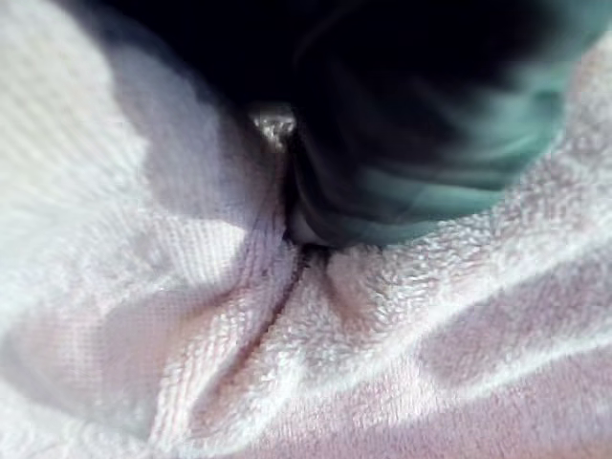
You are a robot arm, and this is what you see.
**Question:** In this picture, how far from the camera is pixel (163, 67)?
1. 68 mm 2. 139 mm 3. 281 mm
**Answer:** 1.

**Question:** In this picture, how far from the camera is pixel (120, 290)?
1. 40 mm 2. 84 mm 3. 177 mm 4. 19 mm
**Answer:** 2.

**Question:** In this picture, how far from the camera is pixel (120, 445)?
1. 182 mm 2. 85 mm
**Answer:** 2.

**Question:** In this picture, how far from the camera is pixel (112, 303)?
1. 85 mm 2. 51 mm
**Answer:** 1.

**Question:** In this picture, how far from the camera is pixel (455, 200)?
1. 101 mm 2. 67 mm
**Answer:** 2.

**Question:** In this picture, how far from the camera is pixel (111, 306)?
1. 50 mm 2. 85 mm 3. 30 mm
**Answer:** 2.

**Question:** What's the depth to pixel (362, 406)?
1. 270 mm 2. 159 mm 3. 56 mm 4. 94 mm
**Answer:** 4.

**Question:** What's the distance between pixel (111, 306) and pixel (163, 67)?
1. 140 mm 2. 67 mm
**Answer:** 2.

